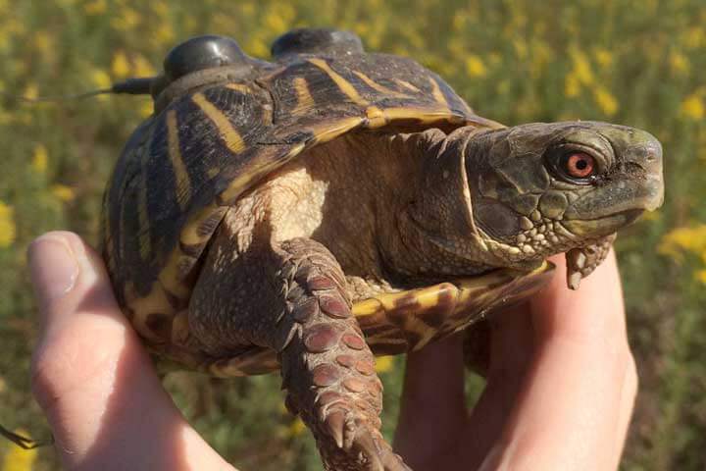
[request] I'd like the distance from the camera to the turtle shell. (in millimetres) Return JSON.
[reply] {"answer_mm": 220}
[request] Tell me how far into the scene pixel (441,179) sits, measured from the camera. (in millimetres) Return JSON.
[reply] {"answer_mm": 225}
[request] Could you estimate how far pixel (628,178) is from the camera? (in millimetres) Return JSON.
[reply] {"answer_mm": 208}
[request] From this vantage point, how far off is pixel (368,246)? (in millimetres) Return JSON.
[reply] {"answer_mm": 237}
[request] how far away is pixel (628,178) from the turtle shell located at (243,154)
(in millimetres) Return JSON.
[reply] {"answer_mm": 82}
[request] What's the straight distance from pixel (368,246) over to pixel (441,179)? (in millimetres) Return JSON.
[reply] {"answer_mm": 26}
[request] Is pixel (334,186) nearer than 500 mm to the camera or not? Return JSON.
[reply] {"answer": true}
